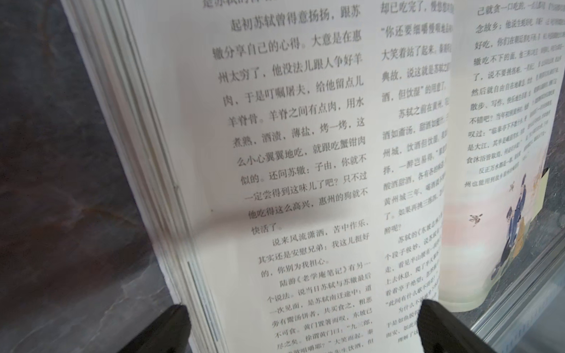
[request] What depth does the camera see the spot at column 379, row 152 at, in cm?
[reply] 12.0 centimetres
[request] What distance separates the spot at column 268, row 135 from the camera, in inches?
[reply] 4.4 inches
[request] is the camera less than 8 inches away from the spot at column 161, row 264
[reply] yes
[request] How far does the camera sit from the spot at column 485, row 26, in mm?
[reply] 123 millimetres
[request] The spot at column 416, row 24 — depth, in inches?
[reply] 4.1 inches
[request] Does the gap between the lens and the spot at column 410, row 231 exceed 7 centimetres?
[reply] yes
